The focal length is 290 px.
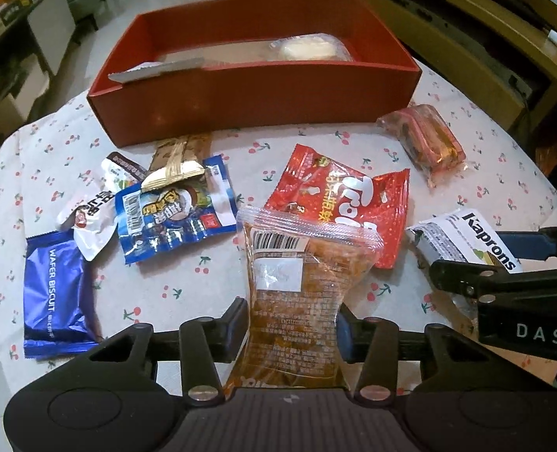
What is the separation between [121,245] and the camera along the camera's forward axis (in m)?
0.201

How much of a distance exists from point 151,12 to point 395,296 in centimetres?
41.3

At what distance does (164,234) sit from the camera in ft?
0.623

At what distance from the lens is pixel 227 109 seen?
0.234 metres

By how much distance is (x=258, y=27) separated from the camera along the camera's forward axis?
12.65 inches

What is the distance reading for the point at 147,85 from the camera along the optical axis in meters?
0.193

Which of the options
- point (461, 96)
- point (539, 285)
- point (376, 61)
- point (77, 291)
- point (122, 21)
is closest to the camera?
point (539, 285)

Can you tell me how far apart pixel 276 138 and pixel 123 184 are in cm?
13.9

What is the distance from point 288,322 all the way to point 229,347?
0.127ft

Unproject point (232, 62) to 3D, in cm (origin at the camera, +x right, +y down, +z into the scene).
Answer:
(-5.7, -19.9, 31.1)

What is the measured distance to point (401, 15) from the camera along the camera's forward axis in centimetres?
36.6

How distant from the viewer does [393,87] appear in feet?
0.738

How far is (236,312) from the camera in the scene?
0.123m

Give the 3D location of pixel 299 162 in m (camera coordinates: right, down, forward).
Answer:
(0.016, -0.049, 0.219)

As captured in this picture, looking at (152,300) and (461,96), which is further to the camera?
(461,96)

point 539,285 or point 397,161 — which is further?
point 397,161

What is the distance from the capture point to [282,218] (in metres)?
0.160

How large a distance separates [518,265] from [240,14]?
1.303 feet

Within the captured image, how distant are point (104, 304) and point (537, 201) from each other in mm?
437

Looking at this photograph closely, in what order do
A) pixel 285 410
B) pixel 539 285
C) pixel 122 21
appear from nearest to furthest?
pixel 285 410, pixel 539 285, pixel 122 21

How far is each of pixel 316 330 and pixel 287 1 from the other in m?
0.373

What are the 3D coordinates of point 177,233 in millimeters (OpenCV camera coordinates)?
(-70, 5, 192)

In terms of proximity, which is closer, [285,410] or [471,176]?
[285,410]
